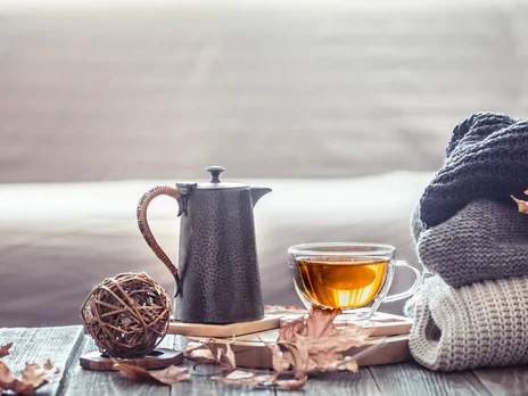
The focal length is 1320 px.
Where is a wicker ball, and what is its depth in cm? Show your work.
Location: (126, 315)
Edges: (85, 329), (168, 299)
Size in pixels = √((168 - 85)² + (329 - 299)²) = 88 px
Actual size ≈ 8.2 cm
Distance = focal length × actual size / size in pixels = 1320 × 8.2 / 88 = 123.0 cm
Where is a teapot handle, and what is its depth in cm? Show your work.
Location: (148, 230)
Edges: (151, 189), (175, 296)
Size in pixels = √((175 - 151)² + (296 - 189)²) = 110 px
Actual size ≈ 10.9 cm
Distance = focal length × actual size / size in pixels = 1320 × 10.9 / 110 = 130.8 cm
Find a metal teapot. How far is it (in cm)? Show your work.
Location: (212, 249)
Edges: (206, 168), (224, 323)
Size in pixels = √((224 - 206)² + (323 - 168)²) = 156 px
Actual size ≈ 15.7 cm
Distance = focal length × actual size / size in pixels = 1320 × 15.7 / 156 = 132.8 cm
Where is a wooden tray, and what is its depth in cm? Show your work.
Location: (374, 345)
Edges: (183, 347), (406, 338)
Size in pixels = √((406 - 183)² + (347 - 338)²) = 223 px
Actual size ≈ 21.5 cm
Distance = focal length × actual size / size in pixels = 1320 × 21.5 / 223 = 127.3 cm
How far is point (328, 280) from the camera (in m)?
1.293
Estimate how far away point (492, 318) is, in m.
1.226
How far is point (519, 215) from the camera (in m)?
1.277
